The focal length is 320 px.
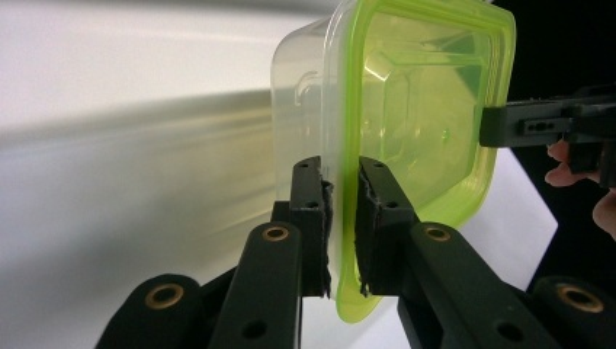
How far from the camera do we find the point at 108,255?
5.62 inches

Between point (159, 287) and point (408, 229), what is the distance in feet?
0.187

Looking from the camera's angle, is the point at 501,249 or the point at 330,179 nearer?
the point at 330,179

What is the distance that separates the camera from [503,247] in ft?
1.073

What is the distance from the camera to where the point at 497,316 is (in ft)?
0.166

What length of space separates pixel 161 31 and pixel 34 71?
74mm

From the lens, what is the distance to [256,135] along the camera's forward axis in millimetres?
218

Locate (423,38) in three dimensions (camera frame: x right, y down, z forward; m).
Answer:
(0.062, -0.073, 0.168)

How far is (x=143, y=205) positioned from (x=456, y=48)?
19.3 centimetres

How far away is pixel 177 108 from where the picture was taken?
0.610 ft

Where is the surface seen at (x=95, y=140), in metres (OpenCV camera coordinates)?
(-0.109, -0.018, 0.161)

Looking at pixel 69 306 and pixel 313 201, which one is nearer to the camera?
pixel 313 201

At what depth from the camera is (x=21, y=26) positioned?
0.152 meters

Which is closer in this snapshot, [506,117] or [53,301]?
[53,301]

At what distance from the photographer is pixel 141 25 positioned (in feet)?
0.621

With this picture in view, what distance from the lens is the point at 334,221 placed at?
0.097 metres

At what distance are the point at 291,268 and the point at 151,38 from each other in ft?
0.611

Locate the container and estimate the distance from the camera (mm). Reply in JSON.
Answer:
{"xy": [406, 109], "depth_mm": 176}
